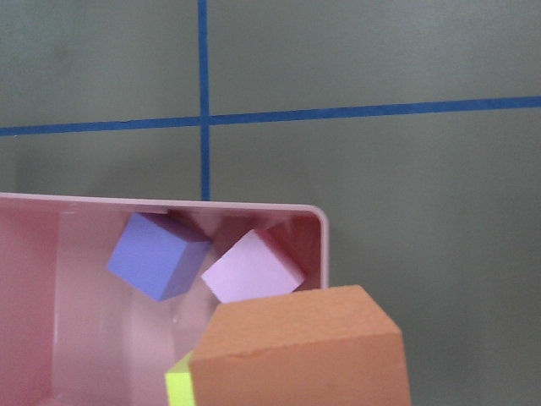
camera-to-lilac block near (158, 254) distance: 354 millimeters.
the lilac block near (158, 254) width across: 81 millimeters.
